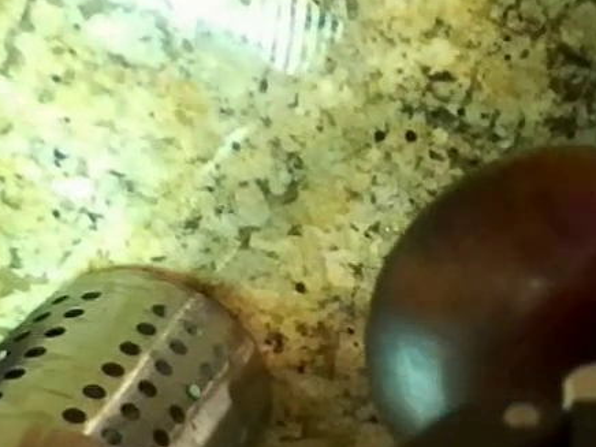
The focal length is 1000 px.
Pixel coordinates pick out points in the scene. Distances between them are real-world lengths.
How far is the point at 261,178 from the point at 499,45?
12.0 centimetres

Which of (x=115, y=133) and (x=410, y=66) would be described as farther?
(x=115, y=133)

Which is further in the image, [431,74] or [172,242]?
[172,242]

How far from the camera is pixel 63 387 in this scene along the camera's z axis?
39.5cm

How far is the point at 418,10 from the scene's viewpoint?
15.44 inches

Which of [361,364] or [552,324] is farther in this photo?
[361,364]

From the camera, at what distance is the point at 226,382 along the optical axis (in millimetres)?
450

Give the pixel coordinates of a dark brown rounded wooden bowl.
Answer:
[526,280]

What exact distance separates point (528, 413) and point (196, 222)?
0.360 metres

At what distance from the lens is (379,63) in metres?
0.407

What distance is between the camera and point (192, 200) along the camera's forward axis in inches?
18.20

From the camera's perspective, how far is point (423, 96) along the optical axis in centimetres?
40.7

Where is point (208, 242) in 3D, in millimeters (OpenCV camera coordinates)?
(-38, 9, 470)

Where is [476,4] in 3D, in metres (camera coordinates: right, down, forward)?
(0.068, -0.084, 0.384)

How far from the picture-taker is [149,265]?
48.4cm

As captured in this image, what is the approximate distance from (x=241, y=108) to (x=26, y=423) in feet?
0.638

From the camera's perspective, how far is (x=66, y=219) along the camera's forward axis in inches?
19.15

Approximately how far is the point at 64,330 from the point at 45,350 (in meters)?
0.015
